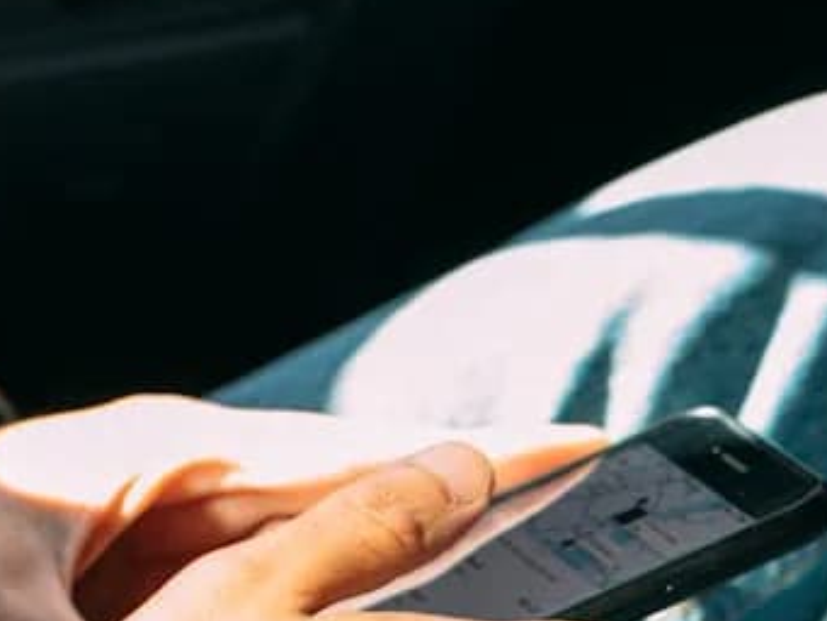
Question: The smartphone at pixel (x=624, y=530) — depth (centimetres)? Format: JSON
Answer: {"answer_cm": 75.7}

